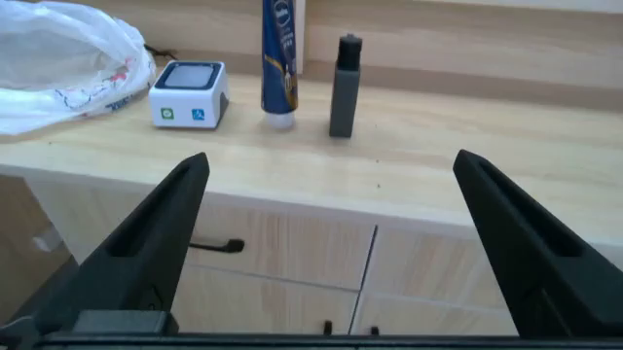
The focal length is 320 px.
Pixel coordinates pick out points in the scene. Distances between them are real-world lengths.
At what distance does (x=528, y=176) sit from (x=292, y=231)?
0.34 meters

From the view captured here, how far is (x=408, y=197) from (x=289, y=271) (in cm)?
18.4

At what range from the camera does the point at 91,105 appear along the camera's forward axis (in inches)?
19.41

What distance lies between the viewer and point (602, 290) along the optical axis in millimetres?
67

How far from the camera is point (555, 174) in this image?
44.5 cm

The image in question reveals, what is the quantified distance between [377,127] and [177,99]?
30.6 centimetres

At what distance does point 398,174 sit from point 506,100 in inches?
14.08

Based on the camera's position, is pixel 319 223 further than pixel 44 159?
No

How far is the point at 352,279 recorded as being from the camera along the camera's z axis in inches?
16.55

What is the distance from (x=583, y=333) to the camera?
0.06 metres

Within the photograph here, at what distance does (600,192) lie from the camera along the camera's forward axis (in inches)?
16.52

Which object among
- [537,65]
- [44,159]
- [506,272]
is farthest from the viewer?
[537,65]

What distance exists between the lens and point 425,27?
679mm

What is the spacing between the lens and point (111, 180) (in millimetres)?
402

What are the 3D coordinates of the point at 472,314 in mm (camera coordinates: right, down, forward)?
(225, 192, 439)

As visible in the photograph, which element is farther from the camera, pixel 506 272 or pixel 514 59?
pixel 514 59

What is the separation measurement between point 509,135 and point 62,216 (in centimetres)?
69.3

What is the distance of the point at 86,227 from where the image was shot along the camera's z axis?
0.45 metres

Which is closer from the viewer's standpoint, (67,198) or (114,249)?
(114,249)

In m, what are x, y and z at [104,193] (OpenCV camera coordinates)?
(-0.261, 0.023, 0.403)

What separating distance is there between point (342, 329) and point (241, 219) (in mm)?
271

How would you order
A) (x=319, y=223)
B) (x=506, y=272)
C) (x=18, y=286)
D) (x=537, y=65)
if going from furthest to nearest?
(x=18, y=286)
(x=537, y=65)
(x=319, y=223)
(x=506, y=272)

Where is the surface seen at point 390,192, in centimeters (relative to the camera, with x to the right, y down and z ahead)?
(10.0, 2.1, 39.4)
